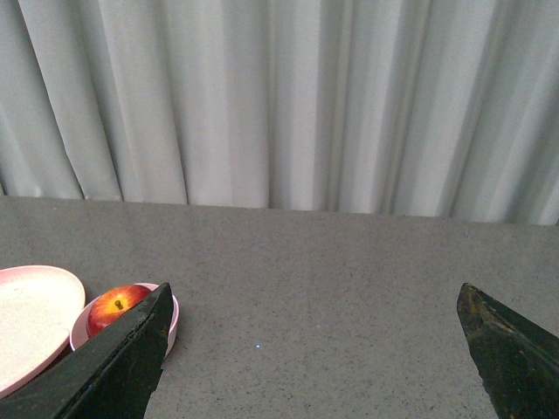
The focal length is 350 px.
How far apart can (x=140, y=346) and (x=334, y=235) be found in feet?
1.916

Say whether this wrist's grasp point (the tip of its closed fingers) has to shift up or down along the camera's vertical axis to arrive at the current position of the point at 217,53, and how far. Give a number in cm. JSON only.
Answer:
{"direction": "up", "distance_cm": 29.1}

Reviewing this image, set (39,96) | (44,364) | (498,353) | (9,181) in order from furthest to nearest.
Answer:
(9,181) → (39,96) → (44,364) → (498,353)

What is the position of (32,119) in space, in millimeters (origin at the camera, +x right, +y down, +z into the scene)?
(-472, -181, 658)

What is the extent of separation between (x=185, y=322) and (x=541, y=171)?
27.81 inches

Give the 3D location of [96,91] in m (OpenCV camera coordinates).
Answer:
(-0.346, -0.232, 0.651)

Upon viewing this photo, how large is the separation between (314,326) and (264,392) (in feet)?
0.371

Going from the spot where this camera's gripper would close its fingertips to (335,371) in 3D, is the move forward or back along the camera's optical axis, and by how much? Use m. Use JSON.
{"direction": "forward", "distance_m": 0.302}

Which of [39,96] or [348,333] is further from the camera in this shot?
[39,96]

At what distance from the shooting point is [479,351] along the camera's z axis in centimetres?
9.0

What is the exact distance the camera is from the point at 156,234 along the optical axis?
0.649m

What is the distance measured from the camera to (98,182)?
28.56 inches

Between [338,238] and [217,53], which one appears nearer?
[217,53]

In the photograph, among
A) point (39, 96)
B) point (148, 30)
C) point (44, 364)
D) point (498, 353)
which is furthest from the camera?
point (39, 96)

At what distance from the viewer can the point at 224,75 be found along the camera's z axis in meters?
0.596

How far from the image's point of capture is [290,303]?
0.497 metres

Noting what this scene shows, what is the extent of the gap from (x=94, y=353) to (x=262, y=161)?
2.090 feet

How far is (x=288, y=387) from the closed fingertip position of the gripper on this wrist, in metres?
0.331

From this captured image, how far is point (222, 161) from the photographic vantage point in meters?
0.691

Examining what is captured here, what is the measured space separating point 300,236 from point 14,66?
0.589 meters

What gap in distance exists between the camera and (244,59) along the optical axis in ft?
1.927

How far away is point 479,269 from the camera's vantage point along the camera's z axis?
56.8 cm

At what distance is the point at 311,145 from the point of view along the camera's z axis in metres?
0.666

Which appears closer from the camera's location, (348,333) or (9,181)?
(348,333)

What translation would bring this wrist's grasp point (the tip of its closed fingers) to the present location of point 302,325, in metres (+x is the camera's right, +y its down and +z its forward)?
(0.022, 0.126, 0.361)

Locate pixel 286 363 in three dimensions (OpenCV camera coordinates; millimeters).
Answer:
(8, 178, 411)

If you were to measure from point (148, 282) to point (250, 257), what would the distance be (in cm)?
16.6
